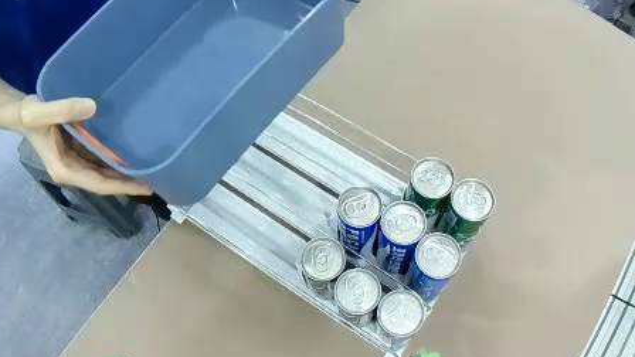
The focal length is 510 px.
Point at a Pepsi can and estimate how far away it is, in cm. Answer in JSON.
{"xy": [359, 203], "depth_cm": 56.8}
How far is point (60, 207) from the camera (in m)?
1.737
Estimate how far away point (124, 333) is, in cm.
69.4
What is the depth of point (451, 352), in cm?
62.5
